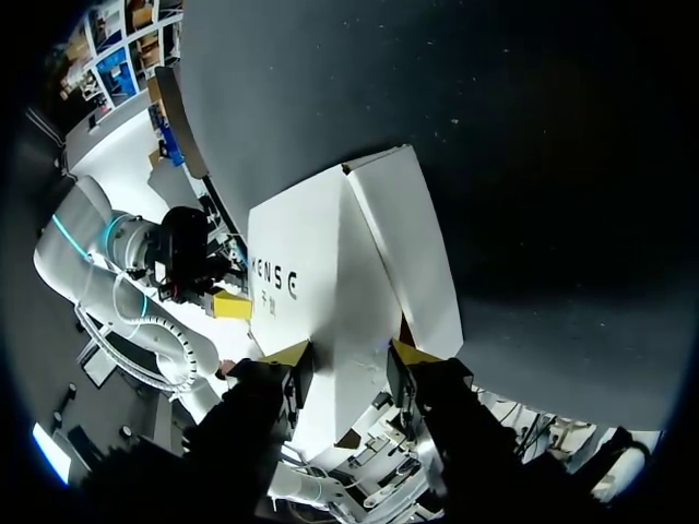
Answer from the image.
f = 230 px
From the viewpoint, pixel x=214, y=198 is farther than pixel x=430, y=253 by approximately 103cm.
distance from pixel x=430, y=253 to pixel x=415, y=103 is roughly 7cm
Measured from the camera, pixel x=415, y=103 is 8cm away.
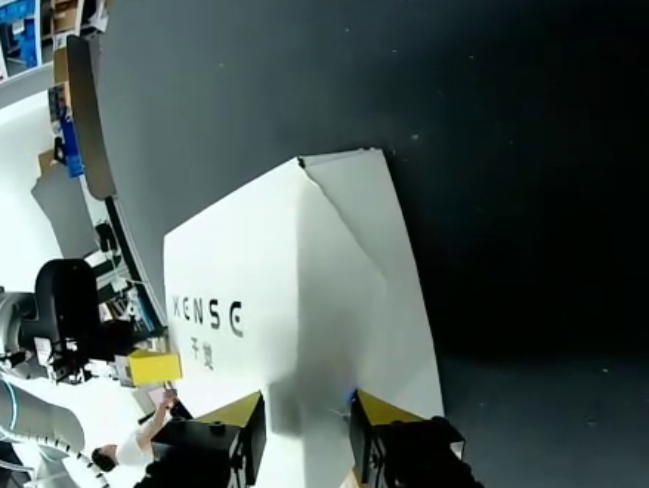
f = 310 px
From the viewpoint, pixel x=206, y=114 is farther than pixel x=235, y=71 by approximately 4cm.
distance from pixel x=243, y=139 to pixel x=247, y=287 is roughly 11cm
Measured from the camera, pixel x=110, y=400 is 241cm away.
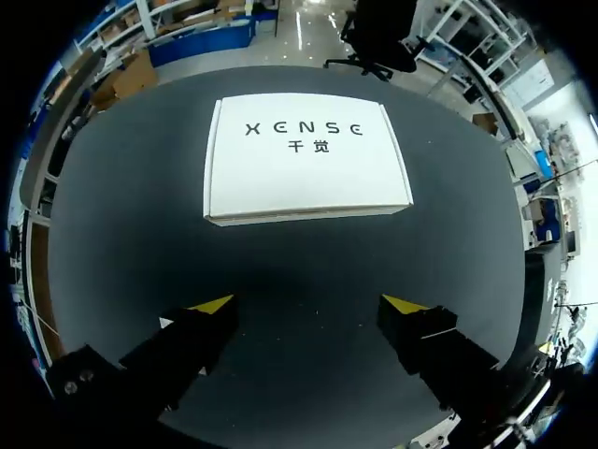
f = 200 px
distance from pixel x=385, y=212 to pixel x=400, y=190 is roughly 3cm
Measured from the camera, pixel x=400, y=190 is 19cm away.
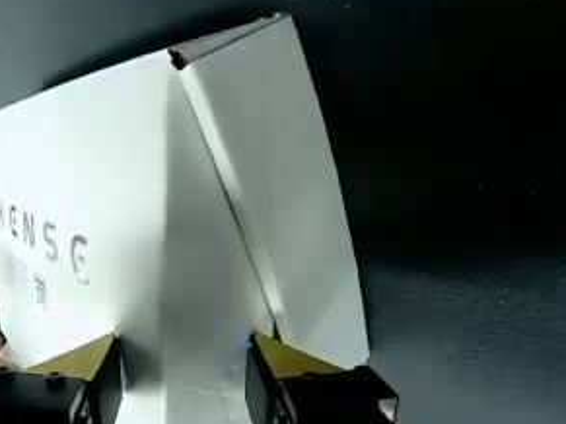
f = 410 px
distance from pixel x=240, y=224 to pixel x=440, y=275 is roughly 7cm
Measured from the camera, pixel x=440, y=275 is 12cm away.
